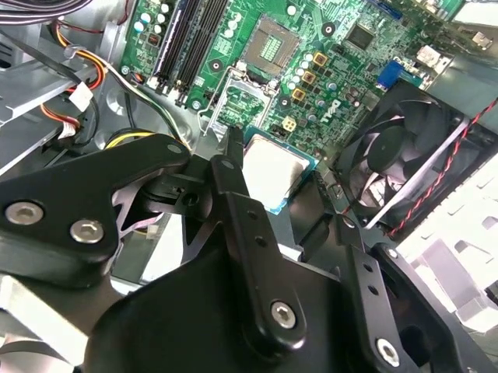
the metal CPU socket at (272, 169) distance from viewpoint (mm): 147
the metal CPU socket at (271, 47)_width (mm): 39
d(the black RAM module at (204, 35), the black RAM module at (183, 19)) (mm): 21
